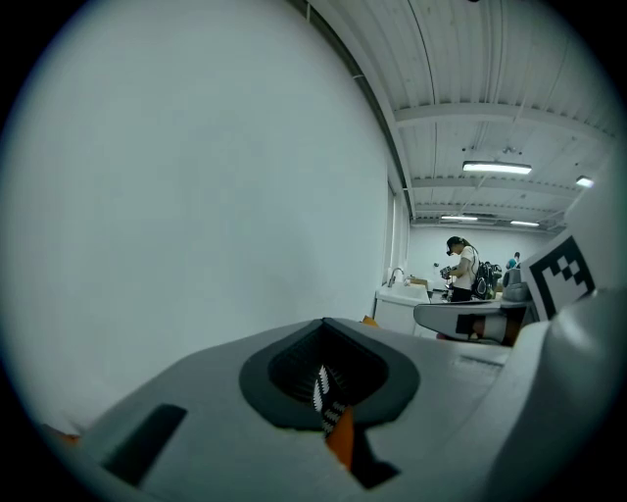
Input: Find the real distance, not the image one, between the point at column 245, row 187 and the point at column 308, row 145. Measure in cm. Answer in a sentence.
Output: The estimated distance from the point at column 308, row 145 to the point at column 245, row 187 is 34.1 cm.
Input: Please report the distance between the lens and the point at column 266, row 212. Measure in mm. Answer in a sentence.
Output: The depth of the point at column 266, row 212 is 412 mm.
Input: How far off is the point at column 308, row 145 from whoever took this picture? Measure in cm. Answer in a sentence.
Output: In camera coordinates, the point at column 308, row 145 has a depth of 52.2 cm.
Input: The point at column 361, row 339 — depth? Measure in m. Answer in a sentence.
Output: The distance from the camera to the point at column 361, row 339 is 0.076 m.
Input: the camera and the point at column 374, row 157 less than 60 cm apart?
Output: no
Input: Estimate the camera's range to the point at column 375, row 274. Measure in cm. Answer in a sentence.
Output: Measured from the camera, the point at column 375, row 274 is 136.2 cm away.
